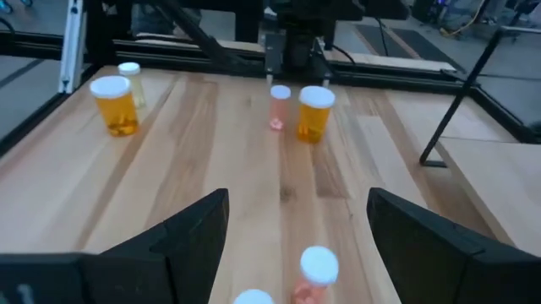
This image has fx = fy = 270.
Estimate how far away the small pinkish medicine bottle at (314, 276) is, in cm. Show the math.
True size: about 2.3 cm
Opposite edges: (302, 274), (335, 281)
Size in the image = sqrt((335 - 302)^2 + (281 - 274)^2) = 34 px
Depth = focal length * true size / size in the image = 270 * 2.3 / 34 = 18.3 cm
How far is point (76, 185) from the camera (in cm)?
28.9
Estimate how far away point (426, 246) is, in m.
0.07
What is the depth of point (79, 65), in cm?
43.3
